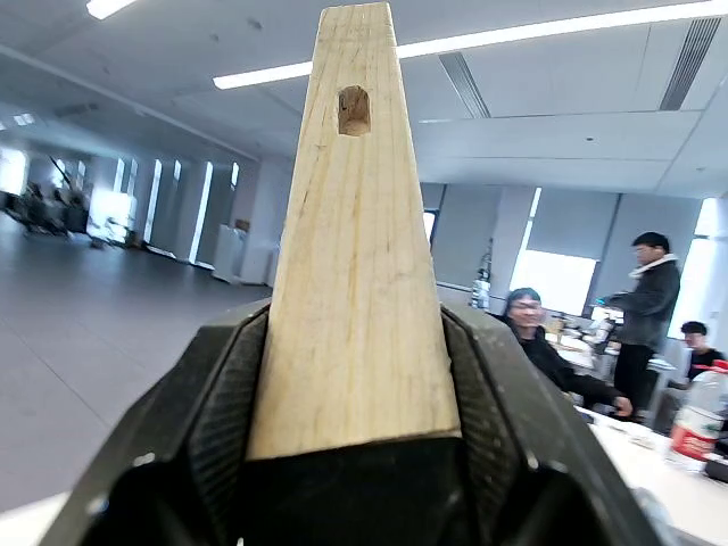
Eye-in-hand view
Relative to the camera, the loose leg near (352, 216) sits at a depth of 4 inches.
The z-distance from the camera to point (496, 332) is 3 inches.
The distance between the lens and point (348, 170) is 4 inches.
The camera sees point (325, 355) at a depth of 3 inches.
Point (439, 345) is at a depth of 3 inches.
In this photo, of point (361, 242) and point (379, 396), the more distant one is point (361, 242).
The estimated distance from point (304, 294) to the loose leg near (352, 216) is 1 inch.
